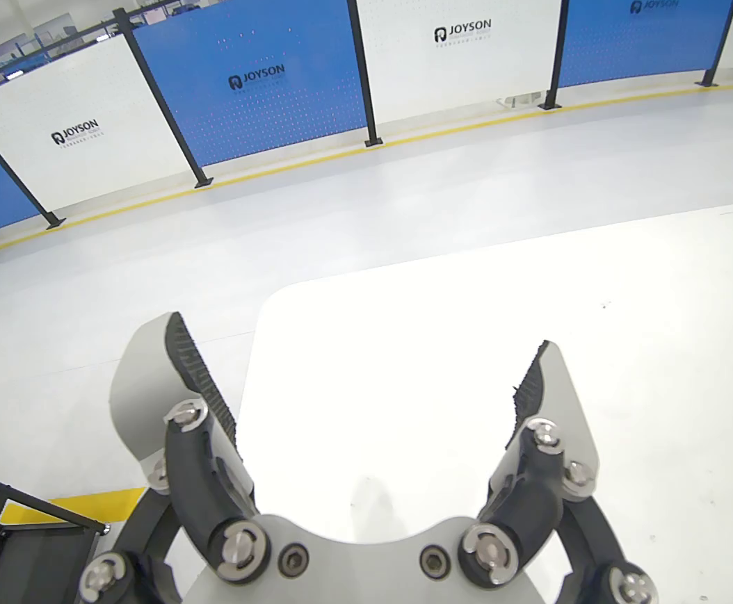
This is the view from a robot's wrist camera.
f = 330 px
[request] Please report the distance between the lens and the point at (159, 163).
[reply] Estimated at 264.7 centimeters.
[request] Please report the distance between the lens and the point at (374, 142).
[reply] Estimated at 282.5 centimeters.
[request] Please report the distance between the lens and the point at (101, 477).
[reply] Estimated at 104.3 centimeters.
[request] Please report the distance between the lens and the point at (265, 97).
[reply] Estimated at 254.8 centimeters.
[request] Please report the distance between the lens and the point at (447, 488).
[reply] Estimated at 23.9 centimeters.
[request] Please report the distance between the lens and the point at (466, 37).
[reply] Estimated at 243.9 centimeters.
